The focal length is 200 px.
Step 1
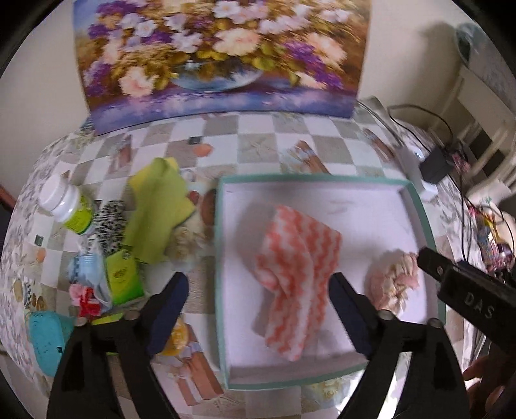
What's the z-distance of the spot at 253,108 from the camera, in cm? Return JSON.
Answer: {"value_cm": 33.9}
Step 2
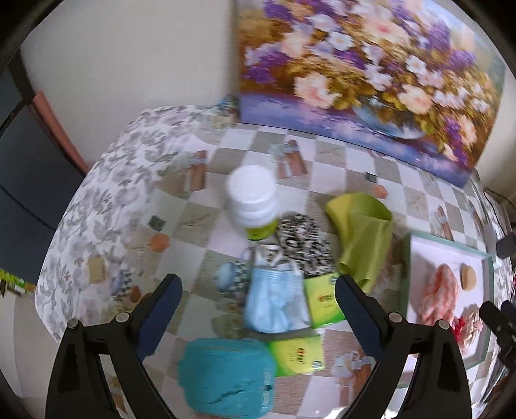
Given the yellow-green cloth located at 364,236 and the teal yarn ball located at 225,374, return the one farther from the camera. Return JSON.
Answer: {"value": "yellow-green cloth"}
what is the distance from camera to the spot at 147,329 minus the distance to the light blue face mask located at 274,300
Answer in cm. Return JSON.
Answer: {"value_cm": -15.2}
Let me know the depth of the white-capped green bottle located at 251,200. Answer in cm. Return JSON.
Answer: {"value_cm": 18.8}
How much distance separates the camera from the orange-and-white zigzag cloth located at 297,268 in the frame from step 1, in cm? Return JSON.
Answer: {"value_cm": 16.4}
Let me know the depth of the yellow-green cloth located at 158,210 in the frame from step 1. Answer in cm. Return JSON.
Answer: {"value_cm": 18.7}
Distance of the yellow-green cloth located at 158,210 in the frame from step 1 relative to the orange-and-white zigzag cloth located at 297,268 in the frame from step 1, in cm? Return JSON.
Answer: {"value_cm": 14.7}
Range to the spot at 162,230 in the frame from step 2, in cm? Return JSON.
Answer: {"value_cm": 28.6}
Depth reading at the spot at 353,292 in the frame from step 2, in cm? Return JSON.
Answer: {"value_cm": 8.6}
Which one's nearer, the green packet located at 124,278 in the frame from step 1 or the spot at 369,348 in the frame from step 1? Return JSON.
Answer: {"value": "spot at 369,348 in the frame from step 1"}
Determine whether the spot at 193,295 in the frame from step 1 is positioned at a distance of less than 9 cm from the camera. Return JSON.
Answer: {"value": false}
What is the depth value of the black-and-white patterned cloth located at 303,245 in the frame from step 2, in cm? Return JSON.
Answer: {"value_cm": 23.4}
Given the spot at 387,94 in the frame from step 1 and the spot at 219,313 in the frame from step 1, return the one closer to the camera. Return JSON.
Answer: {"value": "spot at 219,313 in the frame from step 1"}
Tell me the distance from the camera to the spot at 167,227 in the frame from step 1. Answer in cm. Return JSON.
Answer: {"value_cm": 19.6}
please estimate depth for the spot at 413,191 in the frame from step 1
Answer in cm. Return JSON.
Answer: {"value_cm": 24.0}
